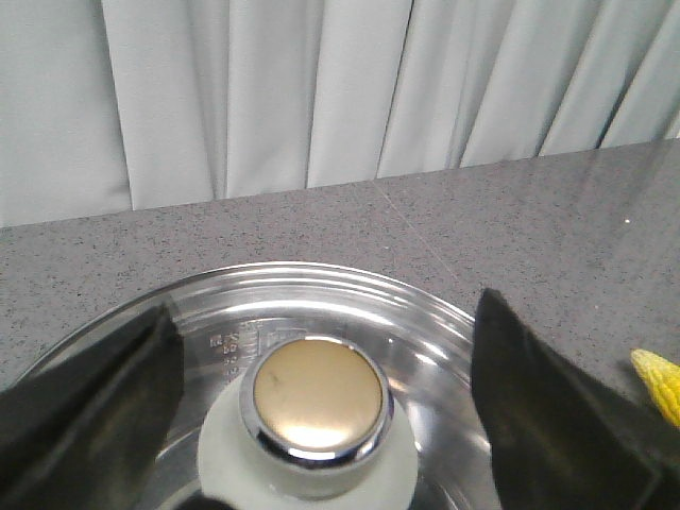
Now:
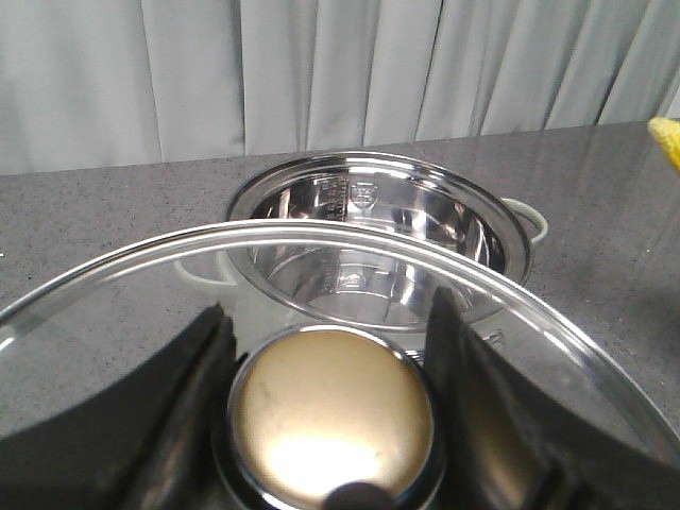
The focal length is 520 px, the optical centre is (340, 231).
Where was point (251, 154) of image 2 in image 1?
[142, 208]
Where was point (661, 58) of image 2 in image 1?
out of view
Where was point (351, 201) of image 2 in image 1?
hidden
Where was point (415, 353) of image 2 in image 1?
out of view
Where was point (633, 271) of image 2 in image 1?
out of view
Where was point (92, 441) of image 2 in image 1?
on the gripper
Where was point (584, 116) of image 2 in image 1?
[586, 137]
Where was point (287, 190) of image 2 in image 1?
hidden
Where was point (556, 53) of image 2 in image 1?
[559, 61]
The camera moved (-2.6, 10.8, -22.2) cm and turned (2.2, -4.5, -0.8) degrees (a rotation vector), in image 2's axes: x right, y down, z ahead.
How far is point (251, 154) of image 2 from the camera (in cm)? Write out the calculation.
Same point in image 1: (142, 208)
Lens distortion: small
Without the rotation = (142, 208) rotated by (-2.2, 4.5, 0.8) degrees = (188, 226)
Disparity in y = 226 - 154 = 72 px
Pixels from centre = 226 - 231 = -5 px
Depth = (focal length · move down - pixels from centre · move ahead) / disparity = (520 · 10.8 - (-5) · (-22.2)) / 72 = (5616 - 111) / 72 = 5505 / 72 = 76.5 cm
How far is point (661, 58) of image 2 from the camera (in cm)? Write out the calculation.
Same point in image 1: out of view, so can't triangulate
Depth ≈ 94.3 cm
